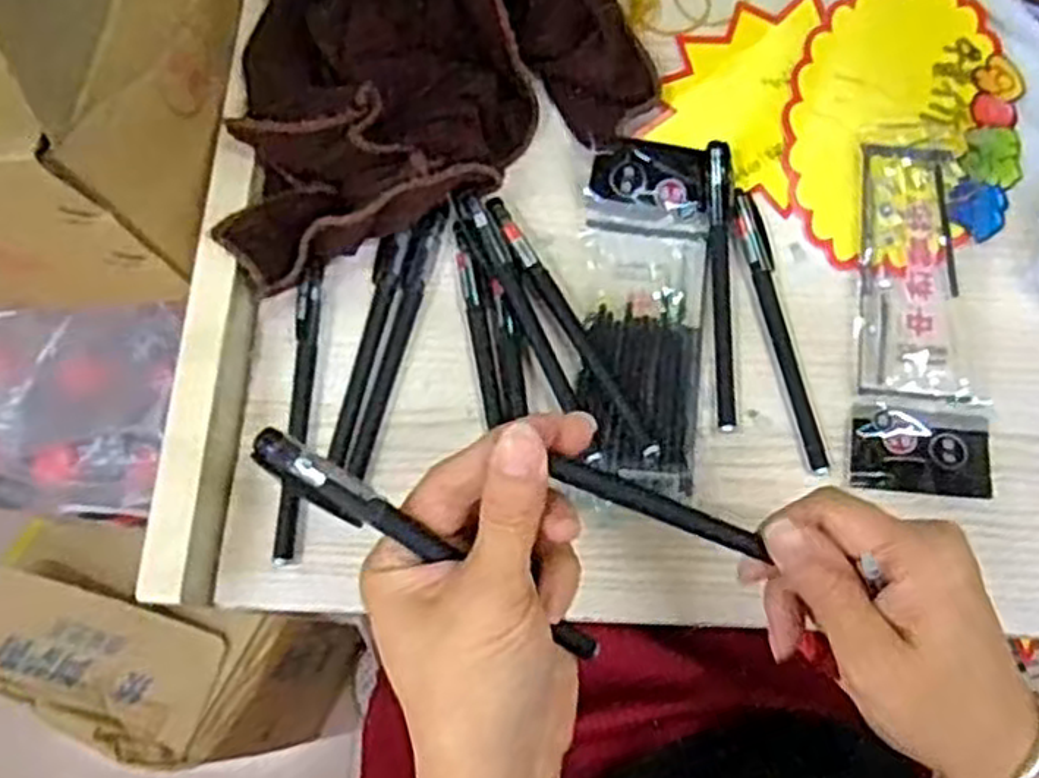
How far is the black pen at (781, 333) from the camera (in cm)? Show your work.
Edges: (738, 188), (821, 476)
True size across the line of sight ≈ 14.2 cm
Apparent size = √((821 - 738)² + (476 - 188)²) = 300 px
Focal length ≈ 980 px
Distance from the camera = focal length × true size / apparent size = 980 × 14.2 / 300 = 46.4 cm
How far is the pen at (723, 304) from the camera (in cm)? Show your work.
Edges: (717, 140), (723, 432)
True size across the line of sight ≈ 13.9 cm
Apparent size = √((723 - 717)² + (432 - 140)²) = 292 px
Distance from the camera = focal length × true size / apparent size = 980 × 13.9 / 292 = 46.7 cm
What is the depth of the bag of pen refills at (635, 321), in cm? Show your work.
Edges: (640, 140), (630, 478)
True size across the line of sight ≈ 15.9 cm
Apparent size = √((640 - 630)² + (478 - 140)²) = 338 px
Distance from the camera = focal length × true size / apparent size = 980 × 15.9 / 338 = 46.1 cm
